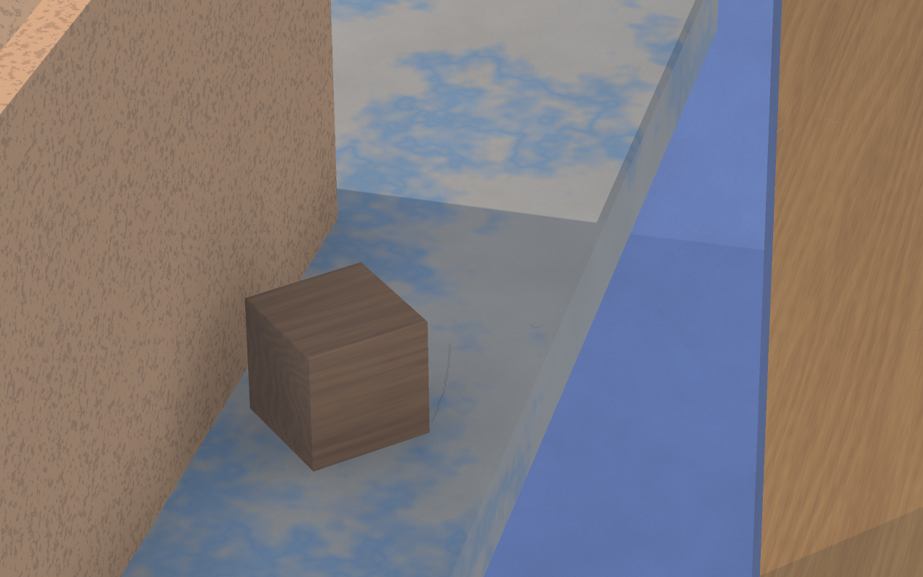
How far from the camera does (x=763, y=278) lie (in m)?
1.450

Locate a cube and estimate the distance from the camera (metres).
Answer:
(337, 366), 1.029 metres

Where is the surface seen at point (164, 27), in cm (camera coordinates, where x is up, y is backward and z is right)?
(6.8, -97.6, -7.8)

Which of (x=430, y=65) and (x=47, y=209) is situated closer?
(x=47, y=209)

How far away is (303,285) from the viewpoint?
105.6cm

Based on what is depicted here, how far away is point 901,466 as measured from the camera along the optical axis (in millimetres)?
2322

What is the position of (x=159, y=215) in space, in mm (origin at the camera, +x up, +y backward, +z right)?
(19, -992, -81)

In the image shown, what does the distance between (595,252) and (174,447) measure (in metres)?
0.179

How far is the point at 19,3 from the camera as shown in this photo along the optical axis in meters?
1.140

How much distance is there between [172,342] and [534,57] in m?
0.272

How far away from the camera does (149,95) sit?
0.971 m

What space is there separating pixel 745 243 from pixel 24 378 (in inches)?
22.68

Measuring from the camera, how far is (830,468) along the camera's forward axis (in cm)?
232.1

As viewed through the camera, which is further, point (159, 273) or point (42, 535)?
point (159, 273)

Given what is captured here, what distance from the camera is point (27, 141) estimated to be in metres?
0.888

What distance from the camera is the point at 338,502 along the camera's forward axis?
103.0 centimetres

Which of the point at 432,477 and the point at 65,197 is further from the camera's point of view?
the point at 432,477

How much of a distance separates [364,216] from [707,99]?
0.283 metres
